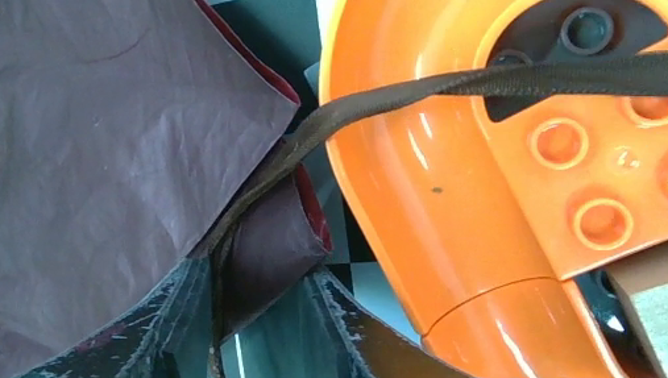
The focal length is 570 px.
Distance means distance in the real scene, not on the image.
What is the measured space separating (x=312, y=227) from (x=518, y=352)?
0.161ft

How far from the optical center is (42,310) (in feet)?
0.595

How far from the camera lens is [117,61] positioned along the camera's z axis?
0.152 m

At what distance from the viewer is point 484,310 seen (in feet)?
0.379

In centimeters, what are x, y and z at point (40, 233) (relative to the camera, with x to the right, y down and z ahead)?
(-9.7, 1.5, 17.7)

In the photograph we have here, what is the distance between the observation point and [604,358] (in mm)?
109

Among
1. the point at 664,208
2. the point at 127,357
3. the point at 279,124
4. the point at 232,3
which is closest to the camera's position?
the point at 127,357

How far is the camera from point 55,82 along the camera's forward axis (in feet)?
0.549

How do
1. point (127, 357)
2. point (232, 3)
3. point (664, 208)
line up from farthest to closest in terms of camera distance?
1. point (232, 3)
2. point (664, 208)
3. point (127, 357)

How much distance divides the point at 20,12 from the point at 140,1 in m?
0.059

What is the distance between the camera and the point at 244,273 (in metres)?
0.138

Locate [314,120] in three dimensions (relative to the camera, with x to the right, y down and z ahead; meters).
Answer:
(-0.004, -0.014, 0.118)

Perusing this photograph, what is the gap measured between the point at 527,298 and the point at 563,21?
51 millimetres

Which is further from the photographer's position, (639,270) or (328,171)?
(328,171)

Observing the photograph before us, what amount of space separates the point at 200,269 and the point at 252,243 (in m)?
0.015

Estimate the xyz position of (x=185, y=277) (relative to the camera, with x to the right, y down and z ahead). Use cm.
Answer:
(-3.2, 1.9, 12.0)

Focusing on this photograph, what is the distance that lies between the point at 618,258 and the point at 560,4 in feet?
0.152

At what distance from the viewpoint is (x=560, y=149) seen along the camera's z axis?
0.107 metres

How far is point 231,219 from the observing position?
0.136 meters

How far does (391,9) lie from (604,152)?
46mm

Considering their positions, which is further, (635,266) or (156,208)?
(156,208)

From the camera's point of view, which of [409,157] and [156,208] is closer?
[409,157]

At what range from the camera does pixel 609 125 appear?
104mm
